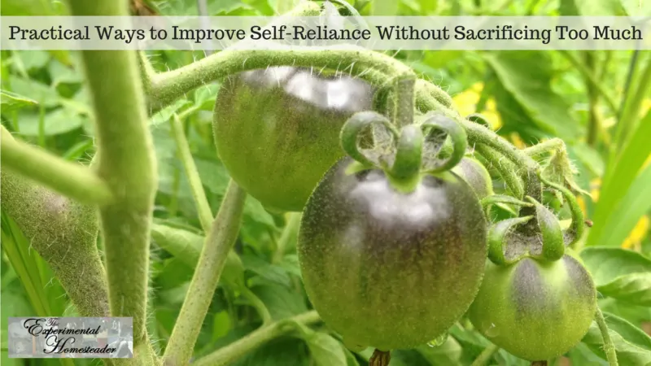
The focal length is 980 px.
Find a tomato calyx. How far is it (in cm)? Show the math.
Pixel: (405, 146)
Edge pixels: (342, 141), (464, 150)
Span in the image = sqrt((464 - 342)**2 + (150 - 141)**2) = 122 px
True span ~ 2.6 cm
Distance from the camera = focal length * true span / span in the image = 980 * 2.6 / 122 = 20.9 cm
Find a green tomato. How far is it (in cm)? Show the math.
Pixel: (391, 255)
Edge pixels: (298, 247), (483, 263)
Span in the image = sqrt((483 - 298)**2 + (263 - 247)**2) = 186 px
True span ~ 4.0 cm
Distance from the camera = focal length * true span / span in the image = 980 * 4.0 / 186 = 21.1 cm
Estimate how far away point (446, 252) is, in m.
0.207
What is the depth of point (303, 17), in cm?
26.2
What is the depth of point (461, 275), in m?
0.210
